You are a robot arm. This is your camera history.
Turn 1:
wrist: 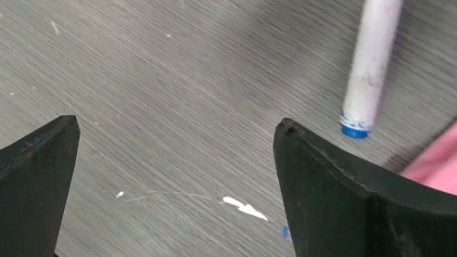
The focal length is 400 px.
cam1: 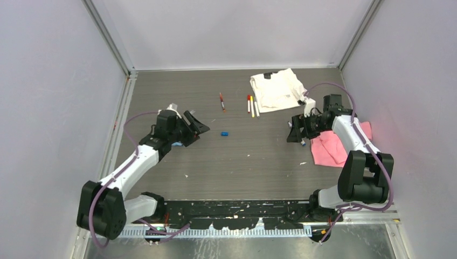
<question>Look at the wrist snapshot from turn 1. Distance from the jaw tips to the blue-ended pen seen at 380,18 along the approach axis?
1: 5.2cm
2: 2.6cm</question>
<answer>1: 5.2cm</answer>
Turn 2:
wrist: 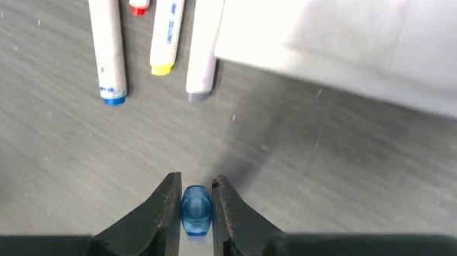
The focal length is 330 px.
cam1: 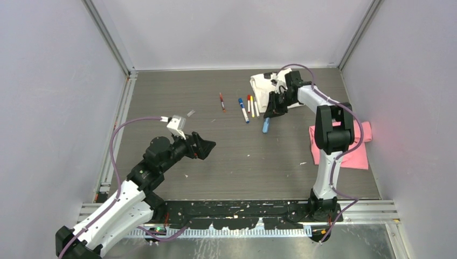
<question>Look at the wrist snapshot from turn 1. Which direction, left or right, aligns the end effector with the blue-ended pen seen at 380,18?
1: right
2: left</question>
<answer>1: right</answer>
